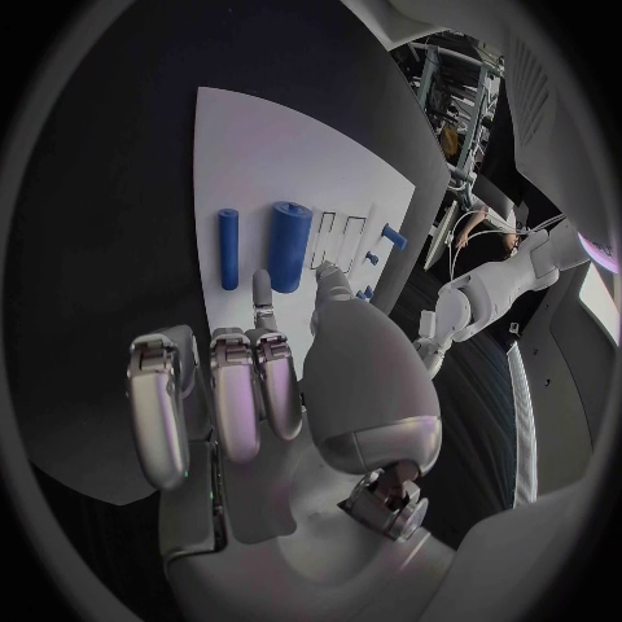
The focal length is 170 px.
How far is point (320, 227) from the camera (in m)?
0.183
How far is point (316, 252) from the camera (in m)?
0.196
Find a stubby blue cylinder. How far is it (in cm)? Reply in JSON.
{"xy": [290, 220], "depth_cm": 12.4}
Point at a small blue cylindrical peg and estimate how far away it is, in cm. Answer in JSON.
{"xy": [388, 232], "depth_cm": 26.9}
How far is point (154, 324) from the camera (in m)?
0.114
